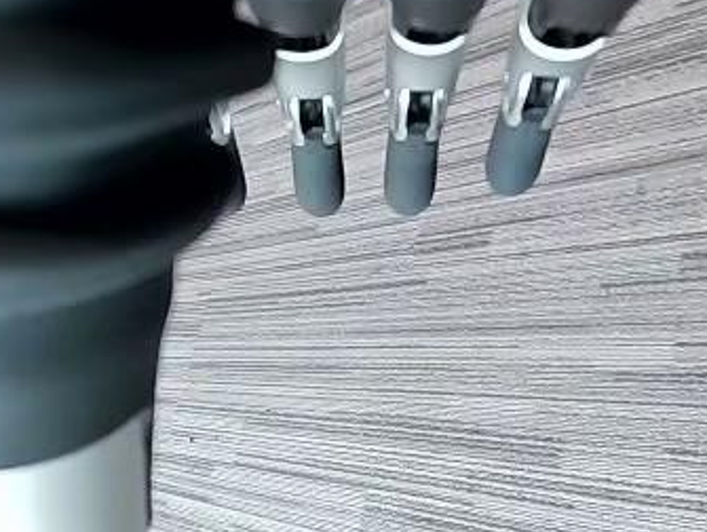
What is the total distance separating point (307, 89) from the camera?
0.155m

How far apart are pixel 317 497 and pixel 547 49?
0.769 m

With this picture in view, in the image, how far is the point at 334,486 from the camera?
827 mm

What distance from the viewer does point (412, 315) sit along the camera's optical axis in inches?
33.93

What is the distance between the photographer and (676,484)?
24.20 inches

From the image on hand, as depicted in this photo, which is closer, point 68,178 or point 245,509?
point 68,178

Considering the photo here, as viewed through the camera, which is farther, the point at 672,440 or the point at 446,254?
the point at 446,254

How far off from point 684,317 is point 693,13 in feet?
1.120

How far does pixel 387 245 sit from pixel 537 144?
0.748m

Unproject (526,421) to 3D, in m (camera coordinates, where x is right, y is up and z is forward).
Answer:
(0.182, -0.166, 0.719)

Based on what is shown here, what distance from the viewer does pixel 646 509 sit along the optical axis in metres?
0.620

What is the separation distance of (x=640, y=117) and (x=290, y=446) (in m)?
0.573

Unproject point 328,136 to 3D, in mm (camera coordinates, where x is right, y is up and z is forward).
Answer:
(-7, 32, 174)

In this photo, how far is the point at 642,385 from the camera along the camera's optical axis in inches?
26.23

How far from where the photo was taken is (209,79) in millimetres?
58

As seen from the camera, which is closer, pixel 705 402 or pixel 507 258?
pixel 705 402

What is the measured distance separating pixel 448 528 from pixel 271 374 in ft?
1.176

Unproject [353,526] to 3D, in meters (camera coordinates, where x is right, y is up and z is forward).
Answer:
(0.001, -0.317, 0.788)

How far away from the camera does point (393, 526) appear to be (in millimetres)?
759

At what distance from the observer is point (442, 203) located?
2.979 feet

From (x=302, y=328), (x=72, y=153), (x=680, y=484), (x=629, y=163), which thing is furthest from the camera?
(x=302, y=328)

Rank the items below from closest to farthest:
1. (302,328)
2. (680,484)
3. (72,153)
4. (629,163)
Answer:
(72,153) < (680,484) < (629,163) < (302,328)

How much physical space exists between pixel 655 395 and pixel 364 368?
0.346 meters
